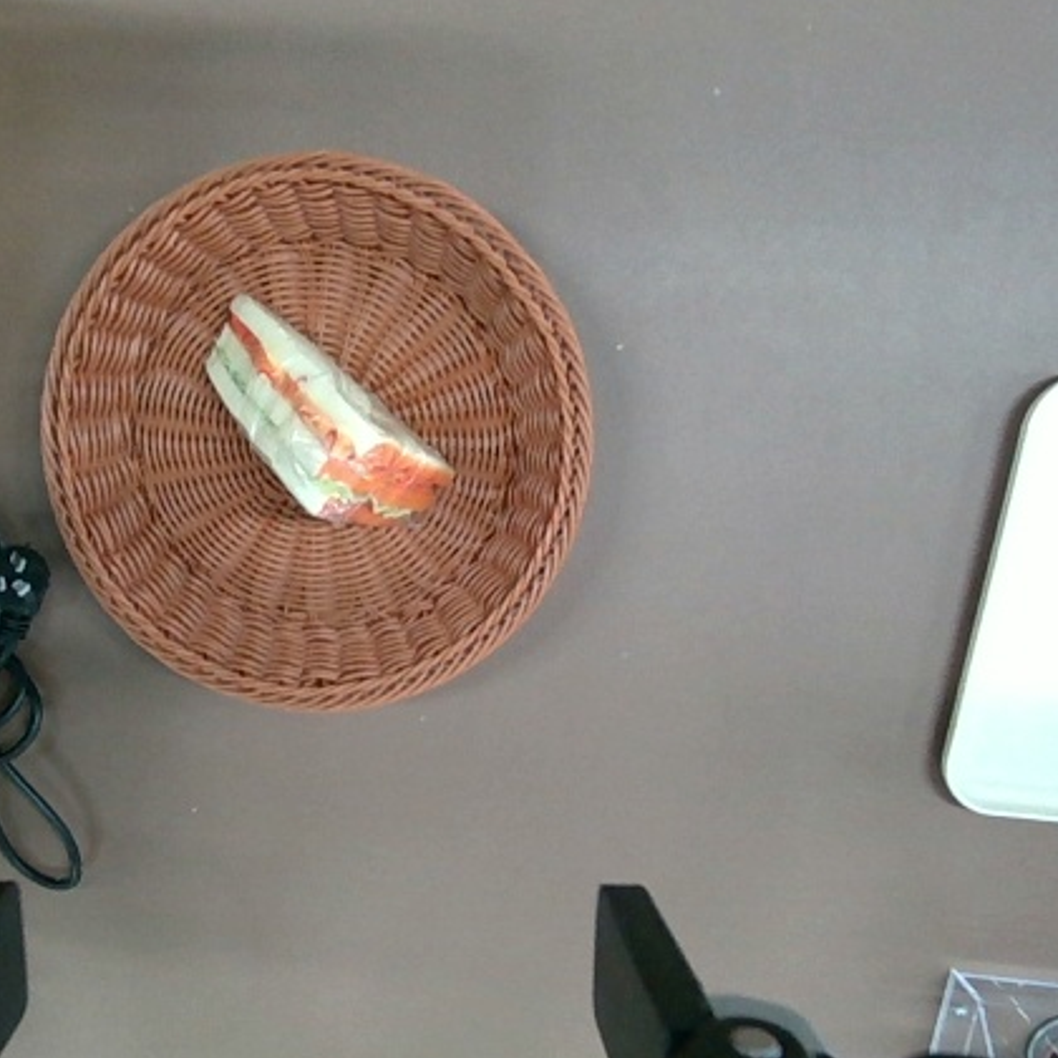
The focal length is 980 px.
Q1. Is the width of the round reddish-brown basket at 273,605 over 0.1 m?
A1. yes

Q2. The camera is staying still. Which way should the round reddish-brown basket at 273,605 move so it's centred from side to side in the photo?
A2. right

Q3. which way would the plastic-wrapped sandwich have to go, left or right, to be in the middle of the frame horizontally?
A3. right

